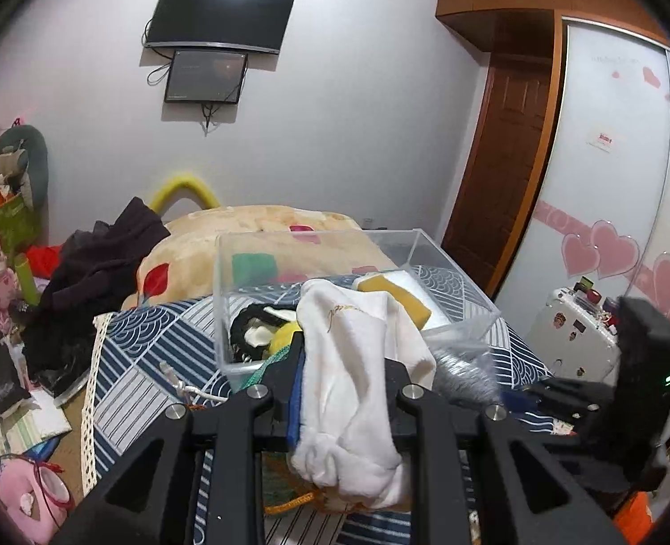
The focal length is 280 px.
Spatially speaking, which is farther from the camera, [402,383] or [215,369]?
[215,369]

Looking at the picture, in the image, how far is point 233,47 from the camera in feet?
3.121

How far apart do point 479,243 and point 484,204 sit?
0.324m

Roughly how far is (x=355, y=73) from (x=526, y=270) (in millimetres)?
1509

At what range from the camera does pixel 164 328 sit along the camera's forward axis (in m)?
0.235

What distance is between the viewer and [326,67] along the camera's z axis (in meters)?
1.274

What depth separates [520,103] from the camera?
146.5 centimetres

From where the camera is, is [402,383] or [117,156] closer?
[402,383]

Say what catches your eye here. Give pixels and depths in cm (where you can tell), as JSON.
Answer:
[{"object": "blue-and-white patterned bedspread", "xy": [137, 366], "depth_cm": 19.5}, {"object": "bunched white fabric pouch", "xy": [355, 384], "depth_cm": 8.5}, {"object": "yellow foam sponge block", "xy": [396, 294]}]

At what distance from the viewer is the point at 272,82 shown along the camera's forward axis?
120.3 cm

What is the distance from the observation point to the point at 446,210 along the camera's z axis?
2331 millimetres

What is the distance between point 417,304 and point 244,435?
0.682 ft

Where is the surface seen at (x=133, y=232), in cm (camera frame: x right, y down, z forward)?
(-57.2, -11.1, 61.6)

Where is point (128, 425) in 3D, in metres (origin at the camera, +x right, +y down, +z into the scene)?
(-0.170, 0.125, 0.150)

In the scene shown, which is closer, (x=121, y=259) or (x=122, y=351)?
(x=122, y=351)

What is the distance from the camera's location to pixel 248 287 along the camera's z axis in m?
0.310

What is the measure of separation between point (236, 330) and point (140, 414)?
4.73 inches

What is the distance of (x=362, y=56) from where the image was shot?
1.304 m
